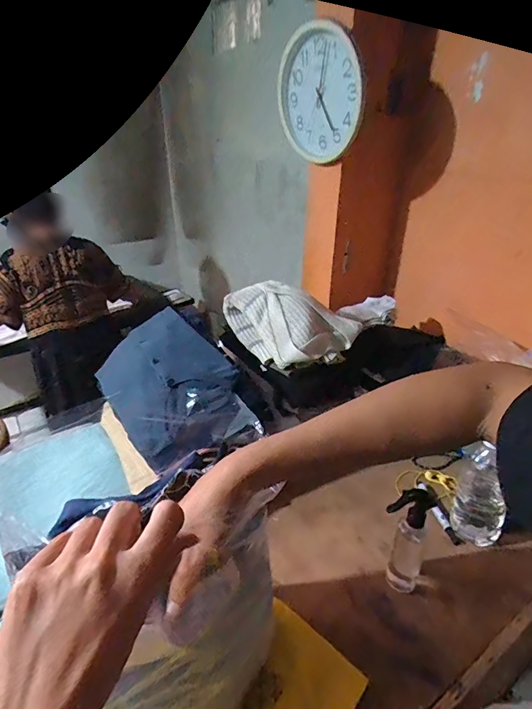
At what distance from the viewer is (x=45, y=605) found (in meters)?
0.193

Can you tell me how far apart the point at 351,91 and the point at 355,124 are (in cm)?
8.5

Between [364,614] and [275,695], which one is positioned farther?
[364,614]

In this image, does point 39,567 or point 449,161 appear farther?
point 449,161

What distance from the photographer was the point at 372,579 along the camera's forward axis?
66.1cm

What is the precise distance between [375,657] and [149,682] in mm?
359

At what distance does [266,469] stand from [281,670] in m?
0.391

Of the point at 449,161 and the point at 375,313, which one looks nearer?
the point at 375,313

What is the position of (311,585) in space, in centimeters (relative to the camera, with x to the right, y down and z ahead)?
(7.4, 37.9, 64.3)

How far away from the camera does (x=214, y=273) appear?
8.245 feet

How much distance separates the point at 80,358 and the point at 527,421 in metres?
1.753

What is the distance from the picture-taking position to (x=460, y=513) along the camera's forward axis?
0.732m

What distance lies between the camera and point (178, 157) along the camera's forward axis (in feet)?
8.080

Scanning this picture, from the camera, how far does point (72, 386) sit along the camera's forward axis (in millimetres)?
1700

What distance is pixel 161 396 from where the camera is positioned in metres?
0.748

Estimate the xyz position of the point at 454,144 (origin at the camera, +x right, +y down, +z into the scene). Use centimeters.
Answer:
(57.1, -63.8, 119.0)

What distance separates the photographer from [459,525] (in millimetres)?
733

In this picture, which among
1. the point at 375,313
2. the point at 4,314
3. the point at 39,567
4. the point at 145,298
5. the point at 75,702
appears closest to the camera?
the point at 75,702

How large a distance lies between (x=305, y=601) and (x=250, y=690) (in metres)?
0.149

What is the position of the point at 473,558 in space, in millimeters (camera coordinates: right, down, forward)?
(353, 347, 669)

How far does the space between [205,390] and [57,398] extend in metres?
1.221

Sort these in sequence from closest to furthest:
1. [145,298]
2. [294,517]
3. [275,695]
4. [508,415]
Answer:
1. [508,415]
2. [275,695]
3. [294,517]
4. [145,298]

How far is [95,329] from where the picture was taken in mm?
1746
